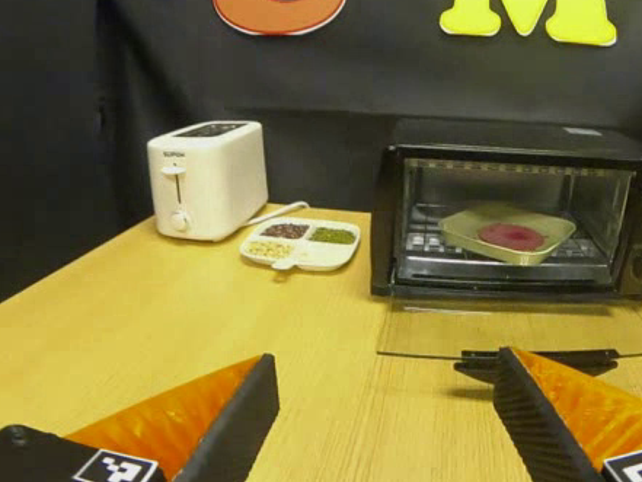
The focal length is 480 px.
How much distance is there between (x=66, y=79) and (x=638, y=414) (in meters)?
0.987

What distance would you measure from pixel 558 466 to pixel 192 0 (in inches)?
36.56

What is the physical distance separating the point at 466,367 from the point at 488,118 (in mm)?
582

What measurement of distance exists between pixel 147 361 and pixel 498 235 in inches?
15.90

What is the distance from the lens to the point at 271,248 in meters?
0.598

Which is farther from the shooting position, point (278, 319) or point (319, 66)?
point (319, 66)

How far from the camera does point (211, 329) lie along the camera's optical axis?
0.456m

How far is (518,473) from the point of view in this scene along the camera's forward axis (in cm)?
26.0

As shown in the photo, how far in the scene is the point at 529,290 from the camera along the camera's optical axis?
0.466 m

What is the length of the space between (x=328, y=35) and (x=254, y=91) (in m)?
0.178

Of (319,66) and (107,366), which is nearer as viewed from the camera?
(107,366)

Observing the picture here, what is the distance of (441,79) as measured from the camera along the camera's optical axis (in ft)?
2.433

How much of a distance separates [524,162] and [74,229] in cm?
86.8

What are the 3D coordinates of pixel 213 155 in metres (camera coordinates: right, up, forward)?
(-0.141, 0.121, 0.581)

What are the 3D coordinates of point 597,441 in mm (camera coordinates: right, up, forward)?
(61, -58, 87)

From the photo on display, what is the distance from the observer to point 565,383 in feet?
0.379

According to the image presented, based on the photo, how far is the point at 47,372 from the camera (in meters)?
0.368

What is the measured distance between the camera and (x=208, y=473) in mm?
95

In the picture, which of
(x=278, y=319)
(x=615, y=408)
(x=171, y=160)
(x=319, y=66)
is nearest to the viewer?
(x=615, y=408)

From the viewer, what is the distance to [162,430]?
0.106 m

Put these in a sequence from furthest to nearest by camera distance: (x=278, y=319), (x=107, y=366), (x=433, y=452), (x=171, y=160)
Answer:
(x=171, y=160)
(x=278, y=319)
(x=107, y=366)
(x=433, y=452)

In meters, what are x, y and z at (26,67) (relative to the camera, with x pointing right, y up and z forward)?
(-0.568, 0.326, 0.689)

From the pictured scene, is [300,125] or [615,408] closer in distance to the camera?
[615,408]
